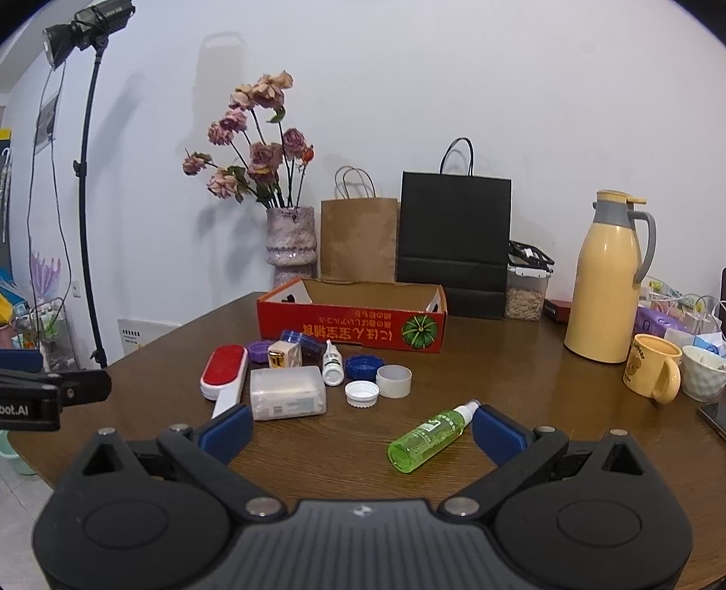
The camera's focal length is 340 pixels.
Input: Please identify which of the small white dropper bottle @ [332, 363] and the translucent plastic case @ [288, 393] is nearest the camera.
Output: The translucent plastic case.
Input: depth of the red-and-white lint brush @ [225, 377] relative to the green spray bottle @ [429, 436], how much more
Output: 9.8 cm.
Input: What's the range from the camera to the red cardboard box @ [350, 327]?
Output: 55.3 cm.
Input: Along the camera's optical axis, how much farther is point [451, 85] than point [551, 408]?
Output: 30.0 cm.
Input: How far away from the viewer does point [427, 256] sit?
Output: 73.6 cm.
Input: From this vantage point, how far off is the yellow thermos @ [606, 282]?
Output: 46.7 cm.
